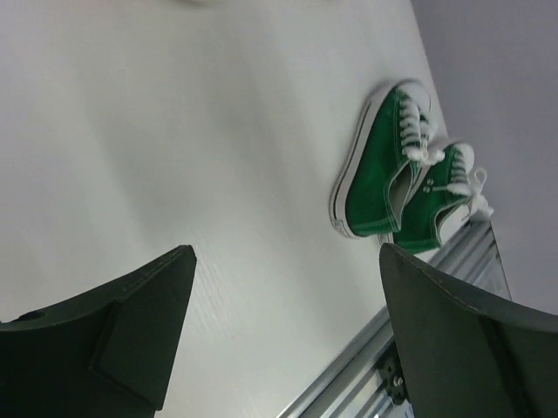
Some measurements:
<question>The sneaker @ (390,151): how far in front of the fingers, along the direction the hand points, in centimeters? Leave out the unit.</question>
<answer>22.7</answer>
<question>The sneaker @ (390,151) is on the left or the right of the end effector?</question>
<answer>right</answer>
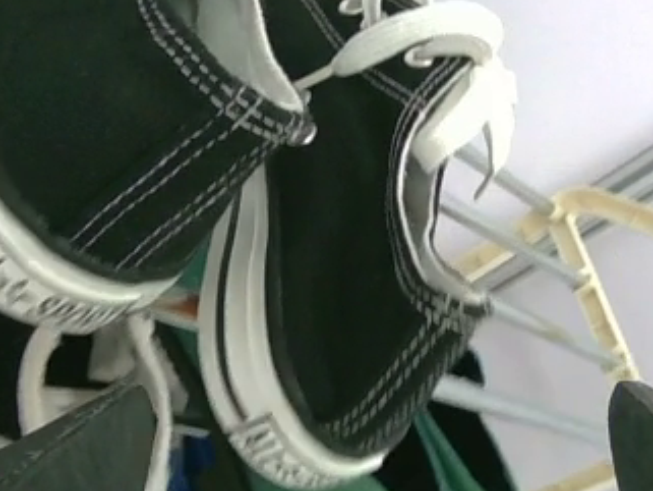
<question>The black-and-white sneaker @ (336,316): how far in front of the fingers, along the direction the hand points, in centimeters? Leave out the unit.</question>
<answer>3.8</answer>
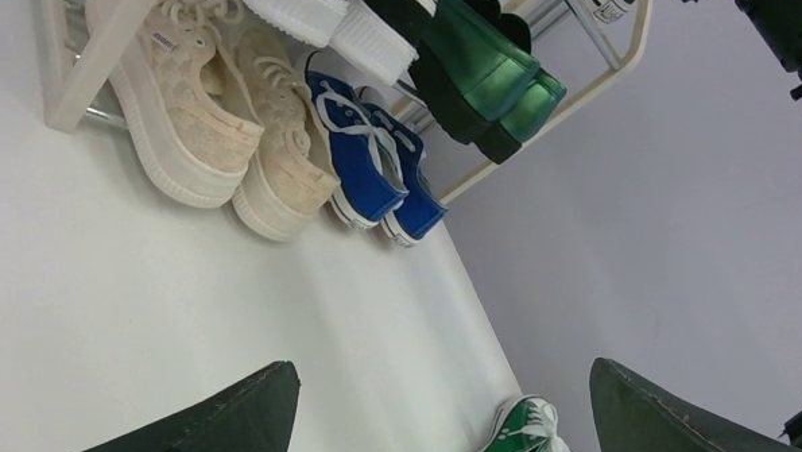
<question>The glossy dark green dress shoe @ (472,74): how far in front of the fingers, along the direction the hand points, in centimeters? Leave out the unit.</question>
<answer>41.0</answer>
